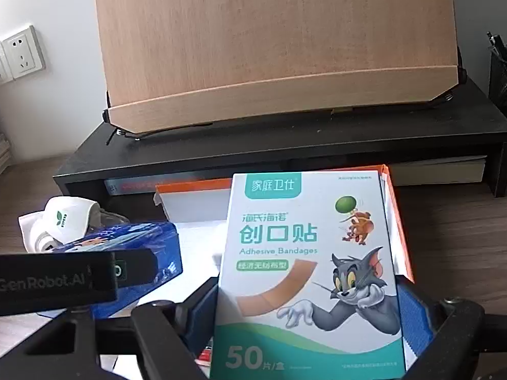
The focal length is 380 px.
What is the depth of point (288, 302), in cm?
12.6
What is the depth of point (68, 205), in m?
0.338
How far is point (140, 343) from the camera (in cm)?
7.3
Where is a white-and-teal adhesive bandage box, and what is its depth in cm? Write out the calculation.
Pixel: (307, 269)
Edges: (220, 278), (394, 277)
Apparent size = √((394 − 220)² + (278 − 277)²) = 174 px
True size ≈ 6.2 cm
Distance = focal length × true size / apparent size = 380 × 6.2 / 174 = 13.5 cm
